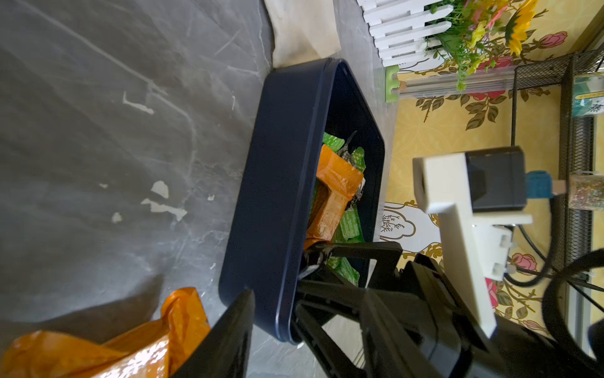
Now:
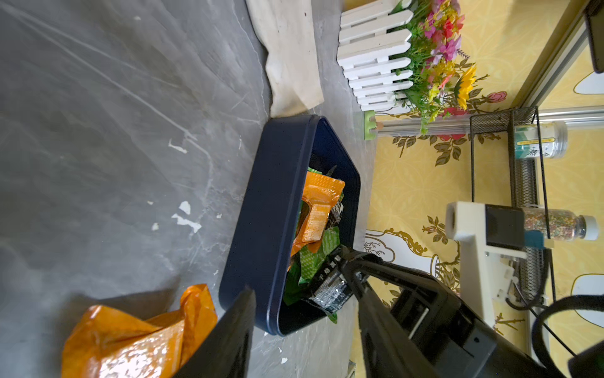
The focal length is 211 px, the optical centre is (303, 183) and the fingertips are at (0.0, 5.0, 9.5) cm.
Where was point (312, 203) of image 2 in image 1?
[328, 187]
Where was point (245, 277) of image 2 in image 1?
[248, 270]
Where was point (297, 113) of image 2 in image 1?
[308, 61]
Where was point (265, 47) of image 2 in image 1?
out of view
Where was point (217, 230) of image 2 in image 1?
[210, 215]
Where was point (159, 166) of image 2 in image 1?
[112, 133]
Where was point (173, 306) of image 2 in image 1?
[156, 314]
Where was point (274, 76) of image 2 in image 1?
[275, 7]
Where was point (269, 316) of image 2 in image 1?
[278, 321]
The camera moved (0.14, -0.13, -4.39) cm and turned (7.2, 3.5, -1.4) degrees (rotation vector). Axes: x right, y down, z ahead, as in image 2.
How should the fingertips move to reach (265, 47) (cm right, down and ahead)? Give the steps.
In image 1: out of view, so can't triangulate
Depth by eye ≈ 20.1 cm
Right of the camera ≈ -3.6 cm
Down from the camera ≈ -12.2 cm
Offset = (right, down, depth) - fingertips = (-3.6, -12.2, 20.1) - (0.0, 5.0, 9.5) = (-3.6, -17.2, 10.6) cm
Would closing now pinch that exact spot? no
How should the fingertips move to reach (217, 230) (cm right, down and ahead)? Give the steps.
In image 1: (210, 215)
Lens distortion: small
Without the rotation = (210, 215) rotated by (-7.2, -3.5, 1.4) degrees = (190, 242)
Disparity in x = 190 - 217 = -27 px
Pixels from centre = 190 - 303 = -113 px
Depth = (focal length * move right - pixels from centre * move ahead) / disparity = (211 * 0.14 - (-113) * (-4.39)) / (-27) = (29.54 - 496.07) / (-27) = -466.53 / (-27) = 17.3 cm
Right of the camera ≈ -7.1 cm
Down from the camera ≈ 3.6 cm
Offset = (right, down, depth) - fingertips = (-7.1, 3.6, 17.3) - (0.0, 5.0, 9.5) = (-7.1, -1.4, 7.8) cm
Would closing now pinch that exact spot? no
